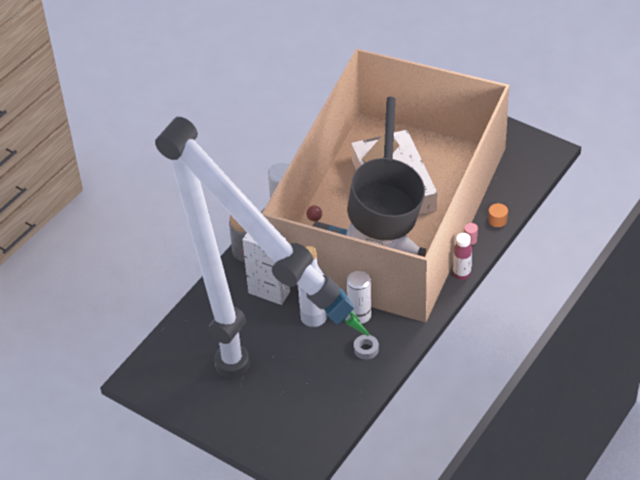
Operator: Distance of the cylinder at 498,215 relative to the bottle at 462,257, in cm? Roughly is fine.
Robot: 20 cm
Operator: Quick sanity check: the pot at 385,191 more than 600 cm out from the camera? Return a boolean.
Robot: false
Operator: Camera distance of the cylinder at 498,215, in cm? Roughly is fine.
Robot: 385 cm
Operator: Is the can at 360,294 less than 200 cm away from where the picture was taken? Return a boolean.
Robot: false
